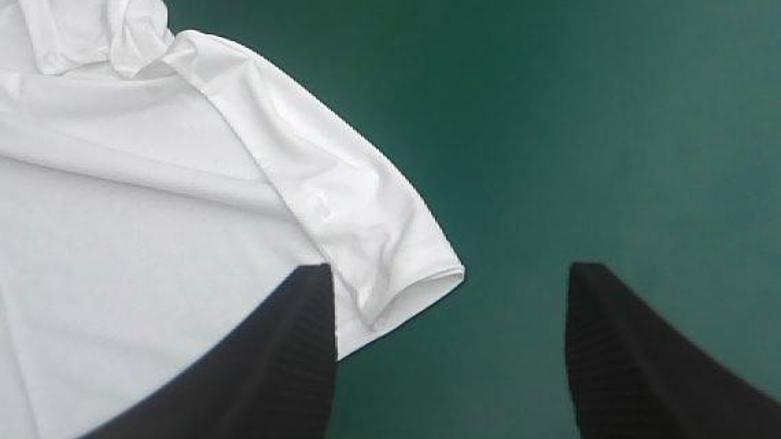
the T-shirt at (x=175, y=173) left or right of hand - left
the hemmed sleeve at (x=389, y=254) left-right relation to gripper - left
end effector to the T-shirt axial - 36.4 cm
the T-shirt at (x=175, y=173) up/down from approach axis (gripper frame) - down: 13.6 cm
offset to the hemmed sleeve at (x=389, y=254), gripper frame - left: 3.4 cm, down: 15.9 cm, forward: 28.6 cm
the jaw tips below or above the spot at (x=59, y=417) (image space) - above
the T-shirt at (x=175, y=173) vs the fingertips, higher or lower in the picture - higher
